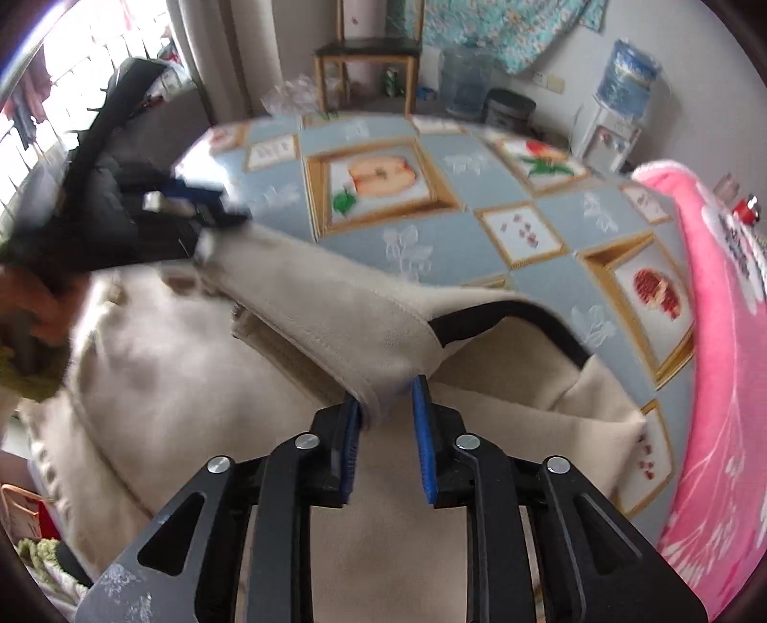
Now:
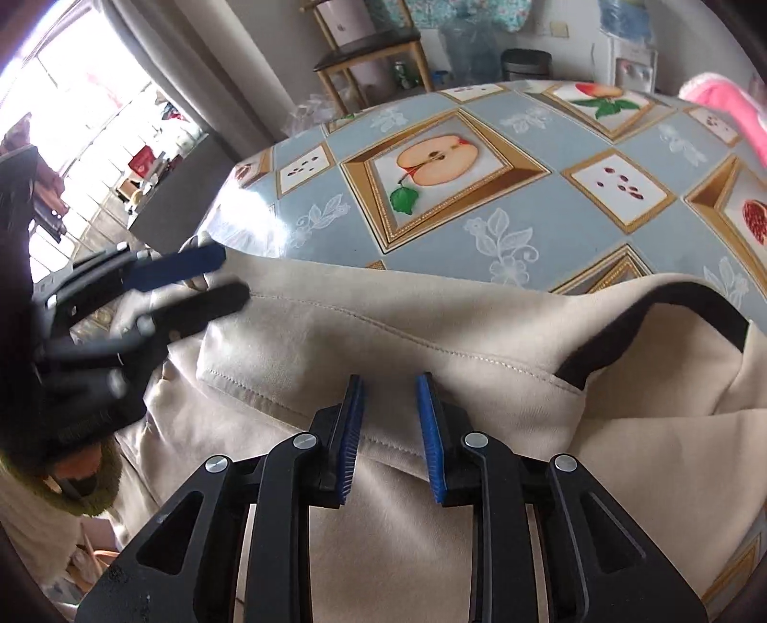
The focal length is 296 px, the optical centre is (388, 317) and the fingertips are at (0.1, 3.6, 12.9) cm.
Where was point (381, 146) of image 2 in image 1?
[341, 153]
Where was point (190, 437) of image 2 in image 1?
[128, 353]
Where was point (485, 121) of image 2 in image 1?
[432, 154]
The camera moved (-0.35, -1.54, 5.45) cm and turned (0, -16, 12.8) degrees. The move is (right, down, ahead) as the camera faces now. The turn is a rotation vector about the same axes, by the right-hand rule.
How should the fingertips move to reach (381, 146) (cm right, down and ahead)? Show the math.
Match in image 1: (341, 153)
Lens distortion: large, but it mostly cancels out here
Without the rotation = (341, 153) rotated by (0, 16, -12.8) degrees = (389, 162)
Disparity in y = 162 − 146 = 16 px
Pixels from centre = 162 − 317 = -155 px
Depth = (focal length × move down − pixels from centre × move ahead) ÷ disparity = (296 × (-1.54) − (-155) × 5.45) ÷ 16 = (-455.84 − (-844.75)) ÷ 16 = 388.91 ÷ 16 = 24.3 cm
Right of the camera ≈ -0.7 cm
Down from the camera ≈ -15.9 cm
From the fingertips = (right, down, depth) − fingertips = (-0.7, -15.9, 24.3) − (0.1, 3.6, 12.9) = (-0.8, -19.5, 11.4) cm
Between the fingers? no
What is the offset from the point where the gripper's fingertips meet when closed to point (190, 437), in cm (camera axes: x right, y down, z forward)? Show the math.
Match in image 1: (128, 353)
Lens distortion: too large to triangulate
Estimated depth ≈ 16.2 cm
Right of the camera ≈ -14.1 cm
Down from the camera ≈ 8.5 cm
From the fingertips = (right, down, depth) − fingertips = (-14.1, 8.5, 16.2) − (0.1, 3.6, 12.9) = (-14.2, 4.9, 3.3) cm
Between the fingers? no
